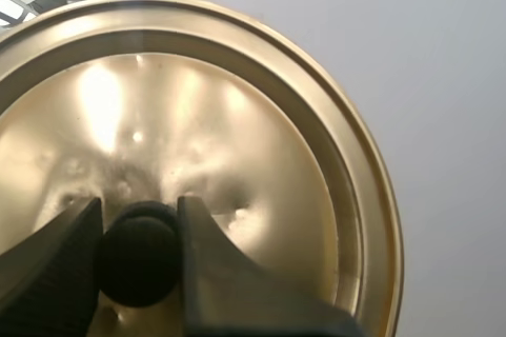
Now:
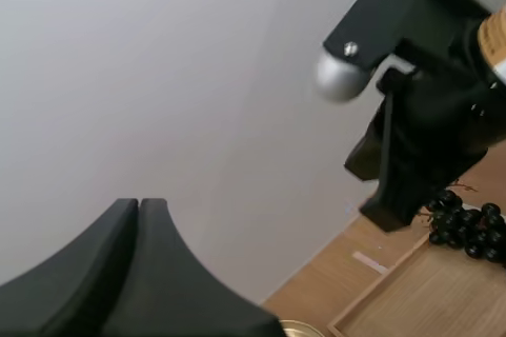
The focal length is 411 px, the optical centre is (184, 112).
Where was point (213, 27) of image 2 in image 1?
out of view
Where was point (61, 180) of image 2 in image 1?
out of view
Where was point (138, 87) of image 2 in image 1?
[424, 261]
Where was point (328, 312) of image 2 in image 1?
out of view
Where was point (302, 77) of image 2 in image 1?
out of view
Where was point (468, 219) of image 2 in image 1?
out of view
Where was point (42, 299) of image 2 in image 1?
on the gripper
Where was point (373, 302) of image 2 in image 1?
out of view
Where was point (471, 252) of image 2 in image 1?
out of view
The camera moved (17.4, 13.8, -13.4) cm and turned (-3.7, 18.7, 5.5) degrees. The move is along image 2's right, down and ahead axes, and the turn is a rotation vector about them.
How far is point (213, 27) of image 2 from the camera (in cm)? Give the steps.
Same point in image 1: out of view, so can't triangulate
Depth by eye ≈ 62.8 cm
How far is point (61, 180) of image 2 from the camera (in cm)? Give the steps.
Same point in image 1: out of view, so can't triangulate
Depth by eye ≈ 57.8 cm
